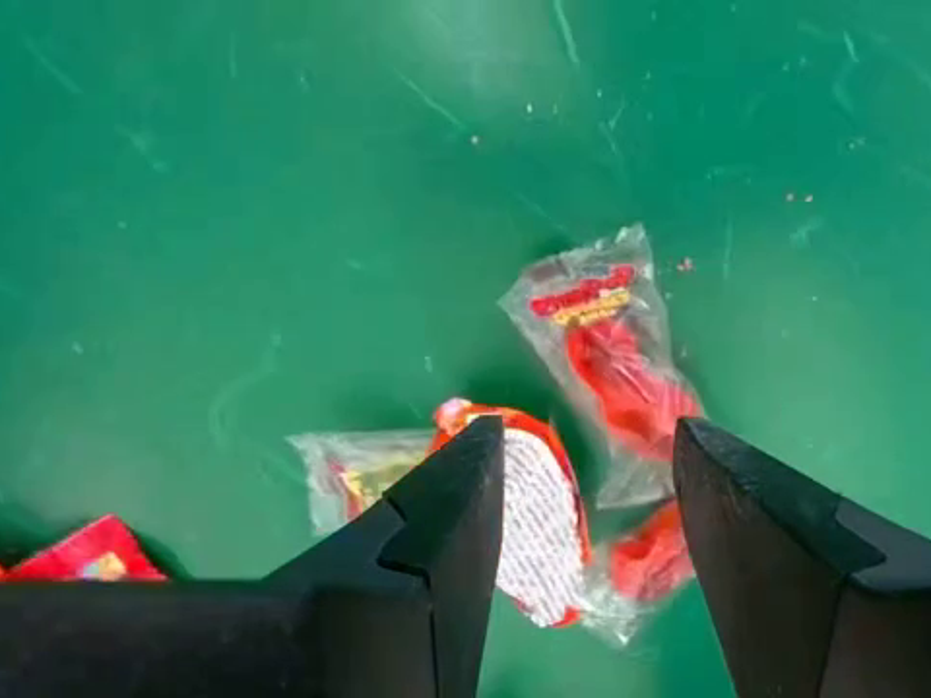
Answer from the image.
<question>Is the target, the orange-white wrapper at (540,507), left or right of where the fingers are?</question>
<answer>left</answer>
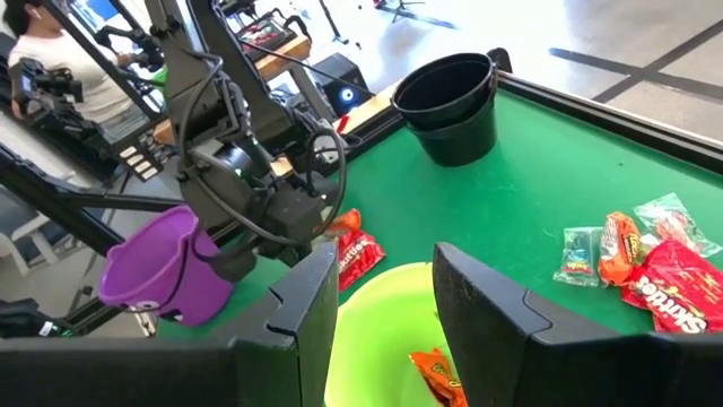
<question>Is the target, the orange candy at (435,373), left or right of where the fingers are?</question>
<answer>right</answer>
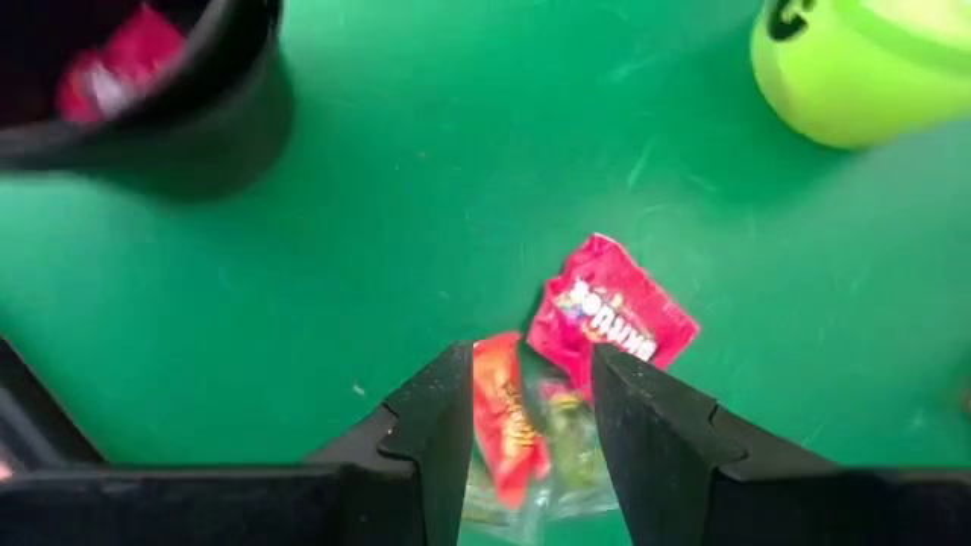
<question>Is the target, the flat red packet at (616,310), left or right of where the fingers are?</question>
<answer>right</answer>
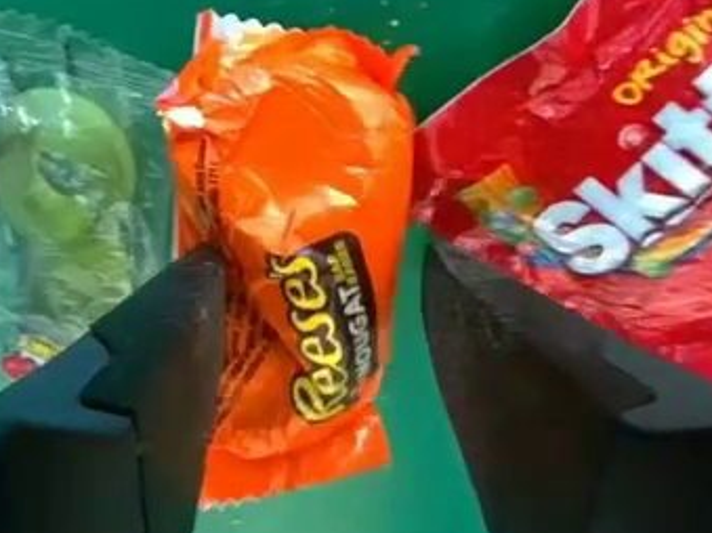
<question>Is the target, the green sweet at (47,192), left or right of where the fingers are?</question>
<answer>left</answer>
